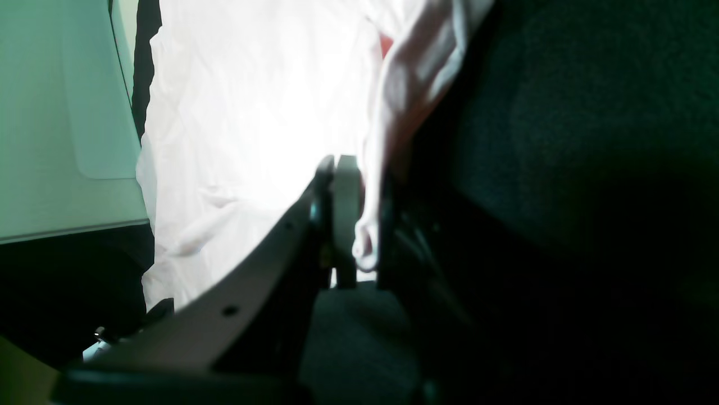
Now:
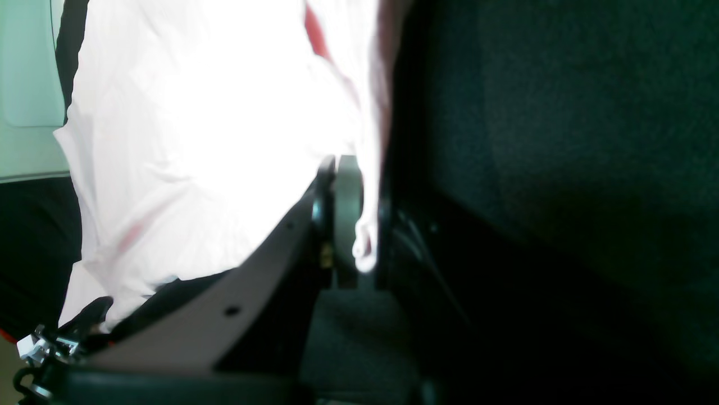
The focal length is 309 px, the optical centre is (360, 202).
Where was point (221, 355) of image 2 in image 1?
on the gripper
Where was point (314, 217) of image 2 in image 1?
on the gripper
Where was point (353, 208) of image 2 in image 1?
moved
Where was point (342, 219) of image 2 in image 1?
moved
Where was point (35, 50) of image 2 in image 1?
[116, 111]
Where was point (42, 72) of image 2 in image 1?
[121, 130]
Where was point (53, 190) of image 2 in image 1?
[133, 236]
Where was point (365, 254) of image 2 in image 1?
moved
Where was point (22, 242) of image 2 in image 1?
[101, 284]
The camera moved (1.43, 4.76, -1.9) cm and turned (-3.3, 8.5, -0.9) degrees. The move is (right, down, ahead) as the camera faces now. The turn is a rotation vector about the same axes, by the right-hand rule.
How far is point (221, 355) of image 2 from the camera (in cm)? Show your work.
Match in image 1: it moves with the camera, so can't triangulate
Depth: about 4.7 cm
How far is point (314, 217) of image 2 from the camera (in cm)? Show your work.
Match in image 1: it moves with the camera, so can't triangulate
Depth: about 8.6 cm
